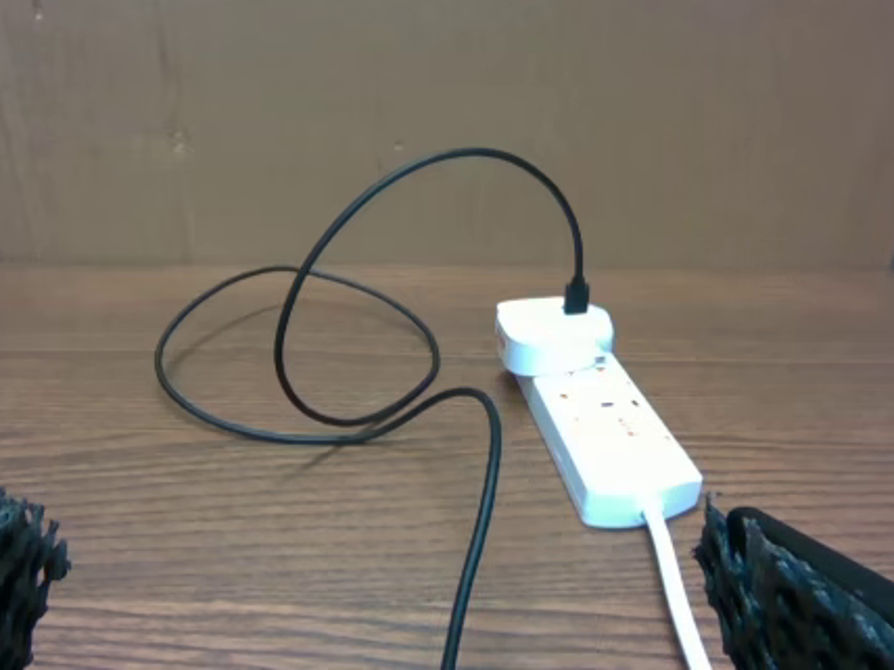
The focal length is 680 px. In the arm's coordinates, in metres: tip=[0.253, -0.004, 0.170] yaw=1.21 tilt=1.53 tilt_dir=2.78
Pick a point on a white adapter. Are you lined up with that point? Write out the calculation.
White adapter: at (556, 330)
Going straight down, the gripper lands: below the image
Error right in the image ≈ 0.103 m
Error up in the image ≈ 0.292 m
Image right, in the arm's axes = (cos(yaw), sin(yaw)) = (cos(1.21), sin(1.21)) = (0.353, 0.936)
Image up, in the arm's axes = (-sin(yaw), cos(yaw)) = (-0.936, 0.353)
Move = error right × image right + error up × image up = 0.103 × (0.353, 0.936) + 0.292 × (-0.936, 0.353) = (-0.237, 0.199) m
Goal = tip + move = (0.253, -0.004) + (-0.237, 0.199) = (0.016, 0.195) m
Distance to move = √((-0.237)² + 0.199²) = 0.309 m
Lined up (within 0.02 m)? 0.309 ≥ 0.02, so no
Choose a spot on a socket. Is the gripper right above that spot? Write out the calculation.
Socket: at (604, 420)
Going straight down, the gripper lands: below the image
Error right in the image ≈ 0.121 m
Error up in the image ≈ 0.239 m
Image right, in the arm's axes = (cos(yaw), sin(yaw)) = (cos(1.21), sin(1.21)) = (0.353, 0.936)
Image up, in the arm's axes = (-sin(yaw), cos(yaw)) = (-0.936, 0.353)
Move = error right × image right + error up × image up = 0.121 × (0.353, 0.936) + 0.239 × (-0.936, 0.353) = (-0.181, 0.198) m
Goal = tip + move = (0.253, -0.004) + (-0.181, 0.198) = (0.072, 0.194) m
Distance to move = √((-0.181)² + 0.198²) = 0.268 m
Lined up (within 0.02 m)? 0.268 ≥ 0.02, so no
